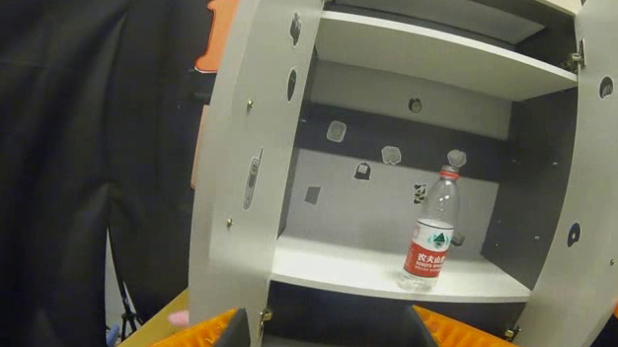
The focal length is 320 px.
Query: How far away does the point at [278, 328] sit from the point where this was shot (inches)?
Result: Approx. 22.3 in
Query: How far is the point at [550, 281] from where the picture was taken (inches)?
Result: Approx. 15.0 in
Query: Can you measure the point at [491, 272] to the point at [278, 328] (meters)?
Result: Approx. 0.459 m
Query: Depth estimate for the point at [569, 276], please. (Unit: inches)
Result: Approx. 13.3 in
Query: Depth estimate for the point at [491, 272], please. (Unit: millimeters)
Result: Approx. 558 mm
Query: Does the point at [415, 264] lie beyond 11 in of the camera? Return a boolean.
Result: True
